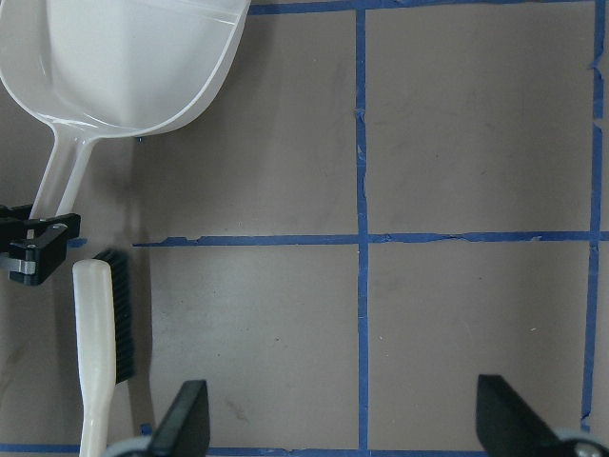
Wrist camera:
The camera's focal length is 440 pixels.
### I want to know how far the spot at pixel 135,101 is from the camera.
Maybe 0.465 m.

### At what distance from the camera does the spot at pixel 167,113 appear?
It's 0.464 m away.

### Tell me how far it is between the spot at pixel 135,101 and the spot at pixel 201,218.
Just about 0.140 m.

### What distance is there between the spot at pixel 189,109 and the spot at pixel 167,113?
0.078 m or so.

